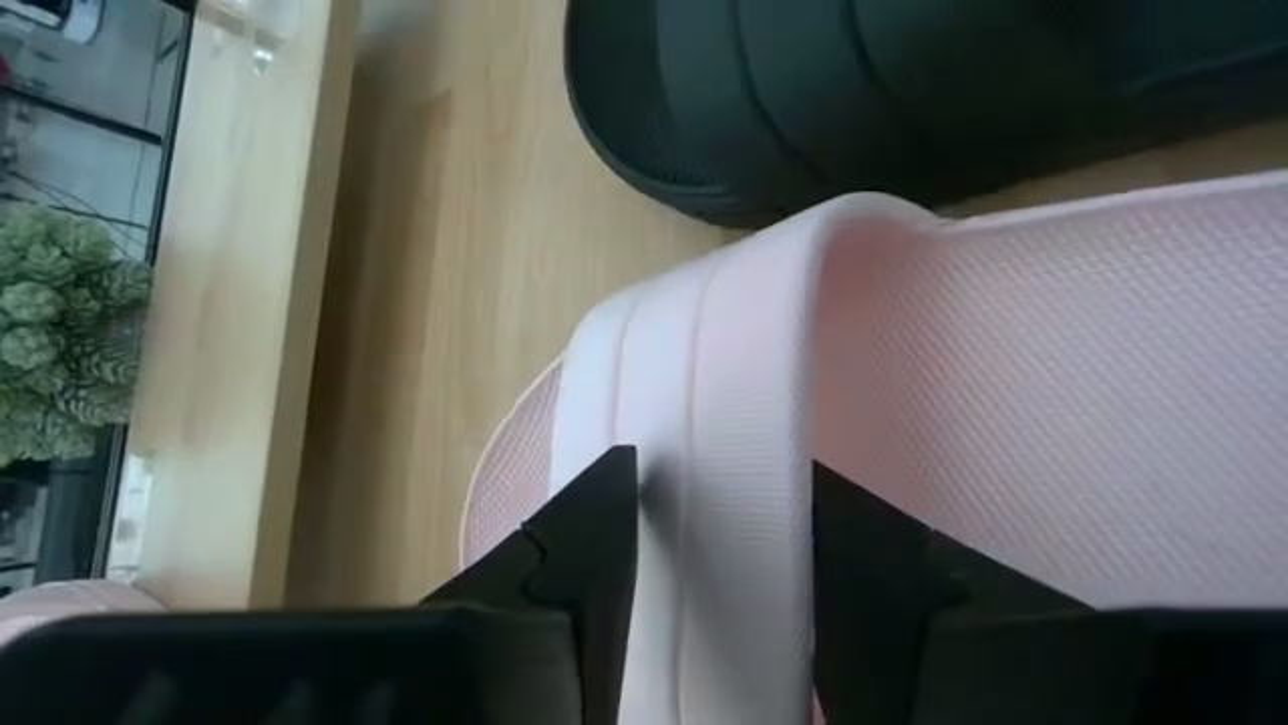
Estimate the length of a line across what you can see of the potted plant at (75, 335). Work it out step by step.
Real span: about 13.4 cm
Edge pixels: (75, 218), (75, 458)
Apparent span = 458 - 218 = 240 px
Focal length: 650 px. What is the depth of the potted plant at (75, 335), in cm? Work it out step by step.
Distance from the camera = focal length * real span / apparent span = 650 * 13.4 / 240 = 36.3 cm
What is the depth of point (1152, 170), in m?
0.116
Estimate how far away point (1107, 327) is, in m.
0.102
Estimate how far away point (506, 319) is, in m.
0.231
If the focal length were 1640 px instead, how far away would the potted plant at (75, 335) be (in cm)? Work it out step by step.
Distance from the camera = focal length * real span / apparent span = 1640 * 13.4 / 240 = 91.6 cm
